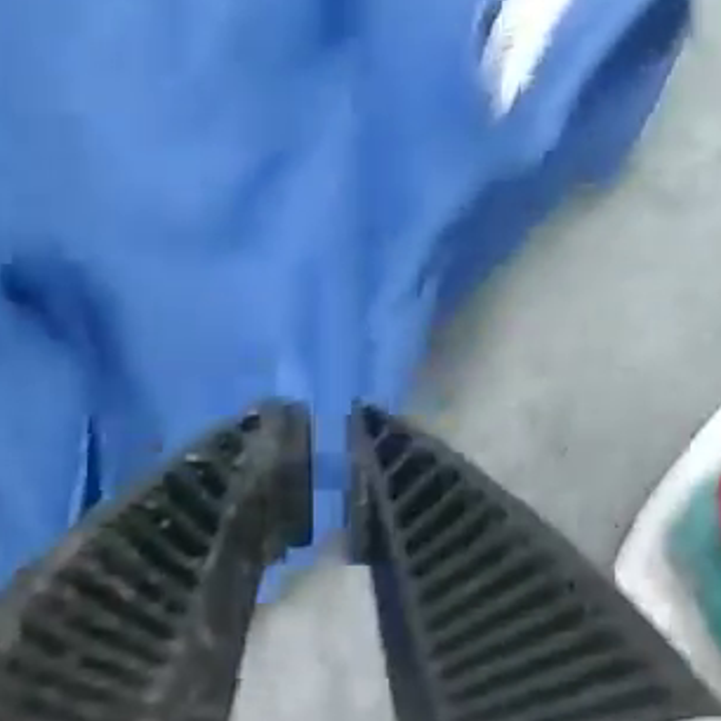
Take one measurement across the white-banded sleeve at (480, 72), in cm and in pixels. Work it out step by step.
True span ≈ 7.3 cm
Edge pixels: (353, 82), (675, 59)
Span in the image = √((675 − 353)² + (82 − 59)²) = 323 px
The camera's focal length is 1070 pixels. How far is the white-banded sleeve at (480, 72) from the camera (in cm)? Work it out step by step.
Depth = focal length × true span ÷ span in the image = 1070 × 7.3 ÷ 323 = 24.2 cm
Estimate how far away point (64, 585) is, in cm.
9.8
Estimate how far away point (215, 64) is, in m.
0.240
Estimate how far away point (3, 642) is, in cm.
9.0
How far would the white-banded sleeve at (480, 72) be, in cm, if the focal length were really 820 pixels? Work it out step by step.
Depth = focal length × true span ÷ span in the image = 820 × 7.3 ÷ 323 = 18.5 cm
